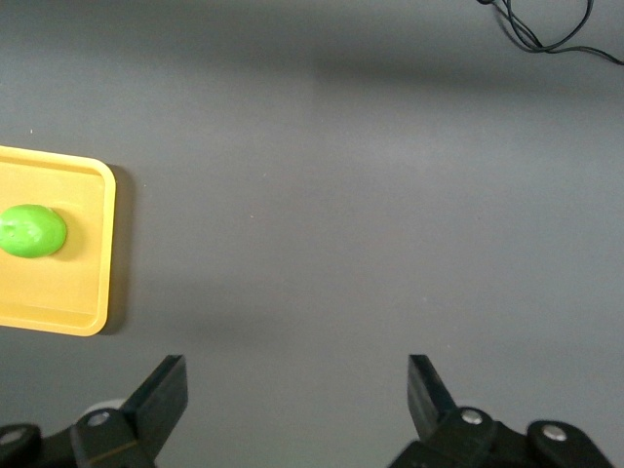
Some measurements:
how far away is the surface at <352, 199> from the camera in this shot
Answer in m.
In camera coordinates, the surface at <352, 199> has a depth of 0.560 m.
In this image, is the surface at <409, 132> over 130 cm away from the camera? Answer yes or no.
No
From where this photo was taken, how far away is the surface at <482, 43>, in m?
In this image, the depth of the surface at <482, 43> is roughly 0.531 m.
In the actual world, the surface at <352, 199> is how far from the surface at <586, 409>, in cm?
The surface at <586, 409> lies at a distance from the surface at <352, 199> of about 50.7 cm.
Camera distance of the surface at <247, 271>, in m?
The distance between the lens and the surface at <247, 271> is 0.575 m.
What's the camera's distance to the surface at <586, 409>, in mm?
Along the camera's viewing axis, the surface at <586, 409> is 599 mm out.
